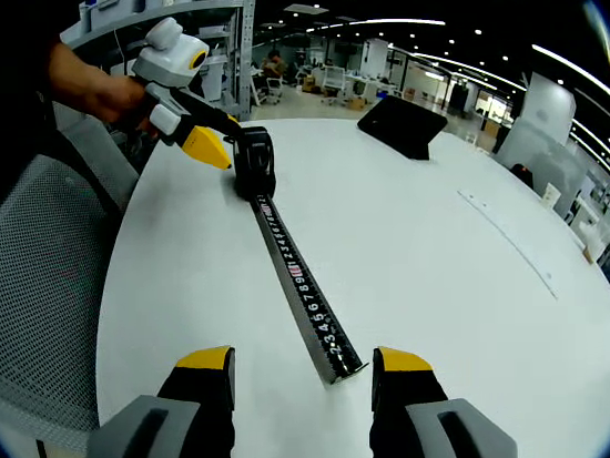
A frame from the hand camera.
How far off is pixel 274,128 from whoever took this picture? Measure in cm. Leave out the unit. 53.1
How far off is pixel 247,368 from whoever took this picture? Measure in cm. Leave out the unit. 14.4
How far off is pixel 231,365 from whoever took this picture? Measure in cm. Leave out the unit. 8.9
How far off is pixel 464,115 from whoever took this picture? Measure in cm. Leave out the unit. 431.5
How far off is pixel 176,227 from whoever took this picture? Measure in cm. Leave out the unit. 24.3
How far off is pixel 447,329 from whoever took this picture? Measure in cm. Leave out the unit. 17.8
